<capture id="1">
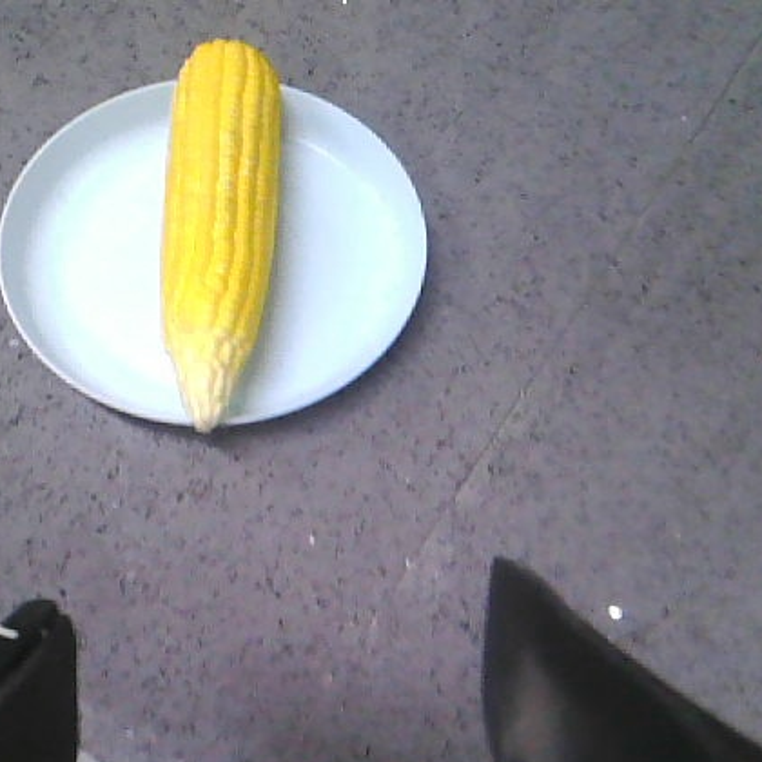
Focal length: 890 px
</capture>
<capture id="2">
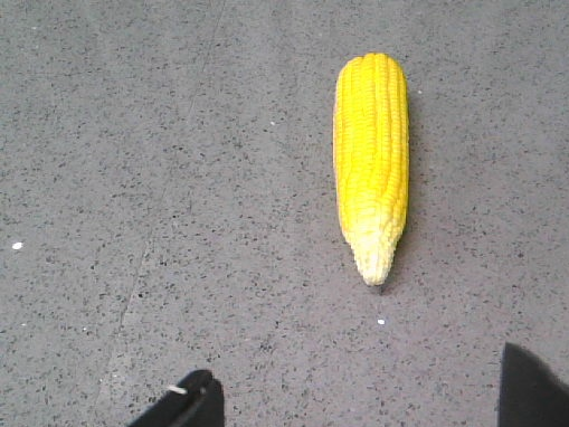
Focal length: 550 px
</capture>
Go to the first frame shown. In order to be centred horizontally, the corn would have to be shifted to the right.
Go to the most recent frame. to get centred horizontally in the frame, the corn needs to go left.
